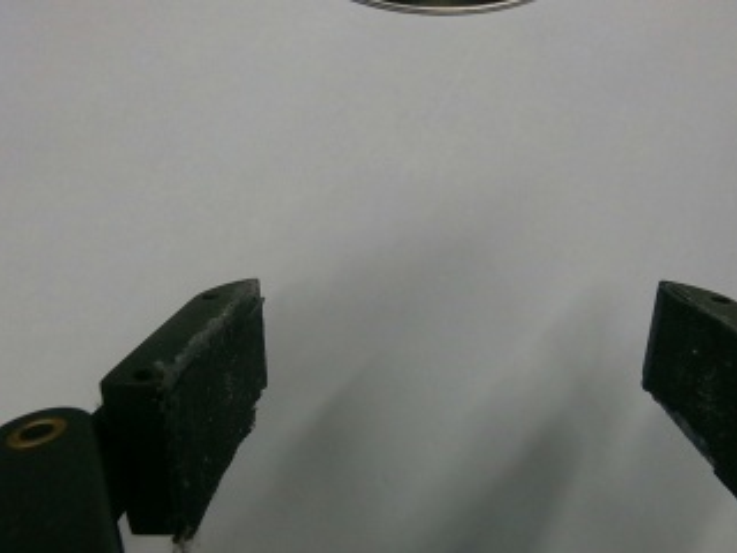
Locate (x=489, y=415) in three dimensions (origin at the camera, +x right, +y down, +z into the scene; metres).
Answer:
(0.031, 0.036, 0.126)

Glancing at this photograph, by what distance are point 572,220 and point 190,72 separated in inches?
6.04

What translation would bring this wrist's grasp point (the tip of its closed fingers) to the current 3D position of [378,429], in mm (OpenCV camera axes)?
(-17, 32, 15)

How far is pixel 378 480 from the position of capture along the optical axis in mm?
120

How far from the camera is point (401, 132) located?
0.176 m

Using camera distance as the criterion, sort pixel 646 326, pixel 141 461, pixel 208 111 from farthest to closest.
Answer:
1. pixel 208 111
2. pixel 646 326
3. pixel 141 461

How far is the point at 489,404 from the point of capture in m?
0.127

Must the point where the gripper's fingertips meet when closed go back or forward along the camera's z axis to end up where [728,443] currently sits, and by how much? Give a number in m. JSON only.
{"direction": "back", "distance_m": 0.037}

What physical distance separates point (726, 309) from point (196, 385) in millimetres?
85

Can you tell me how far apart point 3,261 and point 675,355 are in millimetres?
182

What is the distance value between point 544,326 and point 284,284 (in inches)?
2.98

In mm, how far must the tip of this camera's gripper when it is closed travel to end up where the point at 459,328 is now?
29

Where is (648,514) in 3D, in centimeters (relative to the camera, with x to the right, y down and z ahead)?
(6.6, 5.7, 11.3)

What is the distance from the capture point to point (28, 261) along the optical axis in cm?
15.8

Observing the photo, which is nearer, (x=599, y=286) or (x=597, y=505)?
(x=597, y=505)

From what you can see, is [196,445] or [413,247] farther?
[413,247]

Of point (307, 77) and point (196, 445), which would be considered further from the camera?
point (307, 77)

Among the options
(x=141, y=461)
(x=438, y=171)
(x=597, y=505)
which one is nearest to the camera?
(x=141, y=461)

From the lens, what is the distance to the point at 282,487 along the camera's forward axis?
122mm

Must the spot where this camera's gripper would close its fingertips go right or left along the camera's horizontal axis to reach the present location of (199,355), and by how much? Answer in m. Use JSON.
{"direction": "left", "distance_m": 0.045}

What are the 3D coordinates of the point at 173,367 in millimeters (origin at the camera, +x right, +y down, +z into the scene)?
(-26, 12, 70)

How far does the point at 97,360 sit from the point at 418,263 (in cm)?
9.2

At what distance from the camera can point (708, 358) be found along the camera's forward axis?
7.7 cm

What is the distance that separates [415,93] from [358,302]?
89 millimetres

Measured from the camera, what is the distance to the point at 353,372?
134mm

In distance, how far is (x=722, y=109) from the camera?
17.5cm

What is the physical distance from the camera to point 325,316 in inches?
5.61
